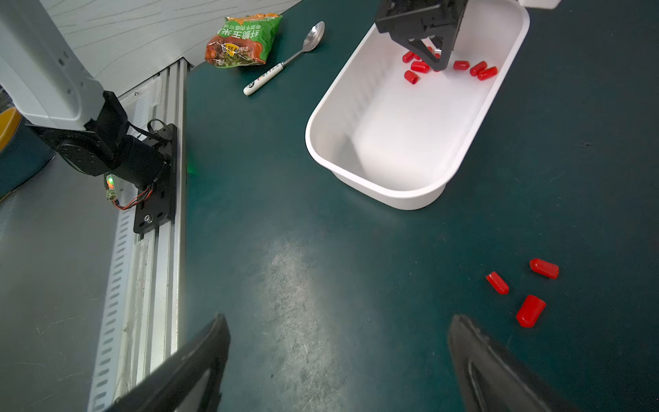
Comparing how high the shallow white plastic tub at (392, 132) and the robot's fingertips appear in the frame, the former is higher.
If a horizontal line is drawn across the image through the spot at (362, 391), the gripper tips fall above it.
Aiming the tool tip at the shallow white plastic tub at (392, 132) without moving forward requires 3.0 inches right and 1.0 inches up.
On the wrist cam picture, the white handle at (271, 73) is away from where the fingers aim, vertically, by 3.7 inches up.
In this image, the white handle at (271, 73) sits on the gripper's left.
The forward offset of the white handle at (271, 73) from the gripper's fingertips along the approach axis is 16.6 inches.
